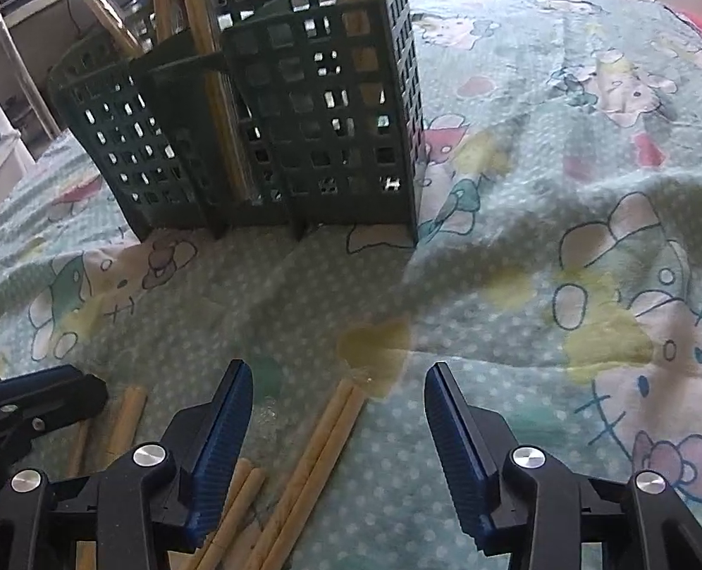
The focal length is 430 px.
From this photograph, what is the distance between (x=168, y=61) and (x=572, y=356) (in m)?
0.212

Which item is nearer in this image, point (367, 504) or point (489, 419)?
point (489, 419)

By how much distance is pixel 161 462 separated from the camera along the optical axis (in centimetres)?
7.4

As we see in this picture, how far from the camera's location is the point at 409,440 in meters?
0.136

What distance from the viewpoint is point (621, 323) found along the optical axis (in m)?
0.139

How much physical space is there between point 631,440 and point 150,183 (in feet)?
0.817

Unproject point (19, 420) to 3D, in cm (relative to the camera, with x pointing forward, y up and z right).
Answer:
(12.3, -5.4, -12.5)

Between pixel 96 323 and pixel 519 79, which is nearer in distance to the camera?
pixel 96 323

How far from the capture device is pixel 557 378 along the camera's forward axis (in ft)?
0.452

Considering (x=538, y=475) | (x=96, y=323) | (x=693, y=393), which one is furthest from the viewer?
(x=96, y=323)

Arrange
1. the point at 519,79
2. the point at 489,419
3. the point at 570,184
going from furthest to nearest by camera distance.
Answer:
the point at 519,79 → the point at 570,184 → the point at 489,419

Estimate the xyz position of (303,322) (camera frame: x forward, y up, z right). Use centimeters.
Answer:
(17.6, -1.5, -1.9)

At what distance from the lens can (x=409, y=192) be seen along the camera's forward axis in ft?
0.596

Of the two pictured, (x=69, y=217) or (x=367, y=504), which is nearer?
(x=367, y=504)

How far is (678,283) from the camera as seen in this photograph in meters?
0.140

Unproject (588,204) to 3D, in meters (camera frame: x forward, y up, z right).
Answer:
(0.171, 0.035, 0.106)

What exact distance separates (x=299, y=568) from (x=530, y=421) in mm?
88

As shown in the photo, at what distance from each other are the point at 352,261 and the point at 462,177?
71 millimetres

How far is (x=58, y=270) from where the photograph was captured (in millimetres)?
233

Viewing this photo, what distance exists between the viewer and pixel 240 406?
109 mm

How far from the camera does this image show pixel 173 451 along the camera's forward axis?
0.082m

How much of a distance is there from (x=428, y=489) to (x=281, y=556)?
5.1 centimetres

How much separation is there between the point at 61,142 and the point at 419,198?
45.3 cm
